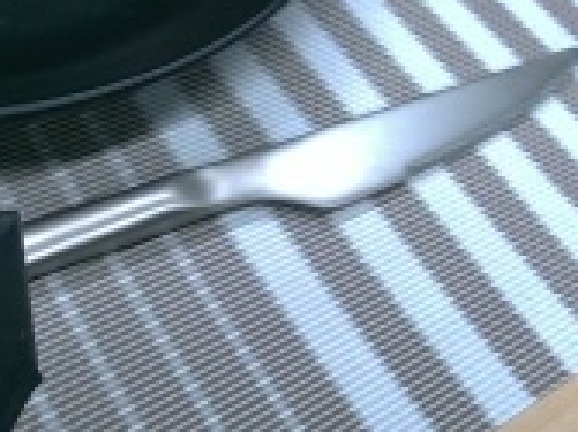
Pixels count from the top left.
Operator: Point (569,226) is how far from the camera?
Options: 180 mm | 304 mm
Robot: 180 mm
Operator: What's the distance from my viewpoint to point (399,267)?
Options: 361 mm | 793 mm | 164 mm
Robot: 164 mm
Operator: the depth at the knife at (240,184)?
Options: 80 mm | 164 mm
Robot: 164 mm
